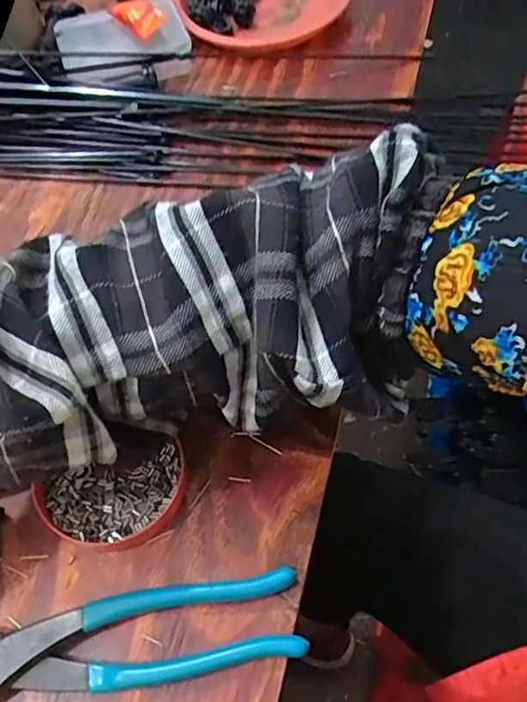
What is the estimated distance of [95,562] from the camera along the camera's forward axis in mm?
291

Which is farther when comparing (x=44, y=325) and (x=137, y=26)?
(x=137, y=26)

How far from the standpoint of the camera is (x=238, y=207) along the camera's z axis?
21.8 centimetres

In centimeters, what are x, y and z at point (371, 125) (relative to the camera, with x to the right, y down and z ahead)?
(8.0, -16.6, 44.5)

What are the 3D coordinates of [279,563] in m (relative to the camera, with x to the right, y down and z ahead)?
(0.008, 0.109, 0.287)

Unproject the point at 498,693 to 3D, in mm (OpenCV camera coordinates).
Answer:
(179, 262, 422)

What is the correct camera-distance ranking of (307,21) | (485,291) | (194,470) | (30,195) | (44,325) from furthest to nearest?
(307,21)
(30,195)
(194,470)
(44,325)
(485,291)

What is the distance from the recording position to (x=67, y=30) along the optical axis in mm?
506

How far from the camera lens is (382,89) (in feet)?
1.58

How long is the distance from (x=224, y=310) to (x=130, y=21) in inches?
14.28

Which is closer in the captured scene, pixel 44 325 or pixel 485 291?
pixel 485 291

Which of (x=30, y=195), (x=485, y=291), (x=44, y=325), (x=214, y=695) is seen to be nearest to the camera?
(x=485, y=291)

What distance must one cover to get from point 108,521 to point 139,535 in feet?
0.06

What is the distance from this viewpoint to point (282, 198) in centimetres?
22.6

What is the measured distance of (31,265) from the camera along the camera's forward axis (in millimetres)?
236

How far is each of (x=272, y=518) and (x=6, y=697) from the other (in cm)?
15.2

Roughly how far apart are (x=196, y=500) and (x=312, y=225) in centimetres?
16.3

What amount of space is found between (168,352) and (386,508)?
1.096 feet

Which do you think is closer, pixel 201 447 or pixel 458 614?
pixel 201 447

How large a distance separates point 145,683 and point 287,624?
7.1 centimetres

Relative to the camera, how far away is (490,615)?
454 mm

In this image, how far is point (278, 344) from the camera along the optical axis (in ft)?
0.68

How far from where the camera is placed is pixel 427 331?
8.49 inches
